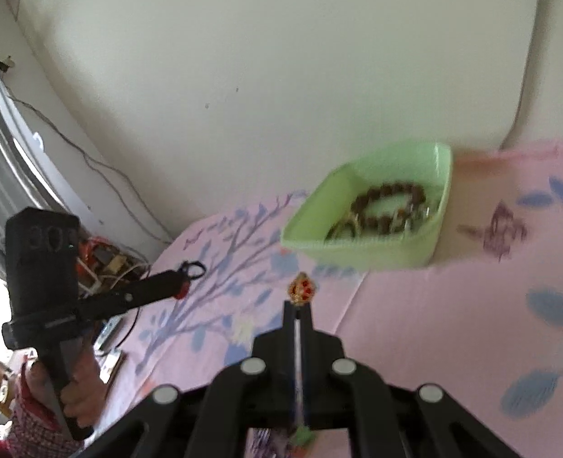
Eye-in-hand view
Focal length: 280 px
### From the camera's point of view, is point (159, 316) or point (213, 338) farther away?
For point (213, 338) versus point (159, 316), the deeper object is point (159, 316).

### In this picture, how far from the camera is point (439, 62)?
Along the camera's viewing axis, point (439, 62) is 0.225 m out.

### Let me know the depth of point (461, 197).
In camera coordinates, point (461, 197) has a depth of 0.260 m.

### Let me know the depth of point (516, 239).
Relative to the camera, point (516, 239) sits at a depth of 0.181 m.

